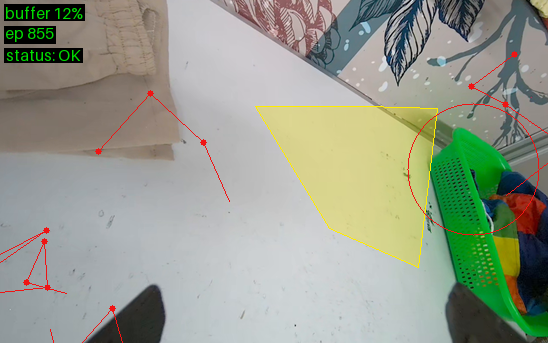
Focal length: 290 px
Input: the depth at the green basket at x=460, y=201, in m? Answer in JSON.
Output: {"answer_m": 0.549}
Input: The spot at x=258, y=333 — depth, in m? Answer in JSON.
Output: {"answer_m": 0.333}
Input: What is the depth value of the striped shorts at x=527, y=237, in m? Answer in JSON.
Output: {"answer_m": 0.520}
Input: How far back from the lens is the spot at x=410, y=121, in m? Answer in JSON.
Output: {"answer_m": 0.733}
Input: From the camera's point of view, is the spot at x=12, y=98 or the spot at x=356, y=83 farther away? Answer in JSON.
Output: {"answer": "spot at x=356, y=83"}
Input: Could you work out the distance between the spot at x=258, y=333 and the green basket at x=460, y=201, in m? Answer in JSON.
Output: {"answer_m": 0.453}
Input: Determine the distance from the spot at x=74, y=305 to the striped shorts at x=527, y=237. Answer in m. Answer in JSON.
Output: {"answer_m": 0.687}
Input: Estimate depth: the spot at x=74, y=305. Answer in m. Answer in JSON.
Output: {"answer_m": 0.267}
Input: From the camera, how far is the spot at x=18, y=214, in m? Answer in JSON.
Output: {"answer_m": 0.267}
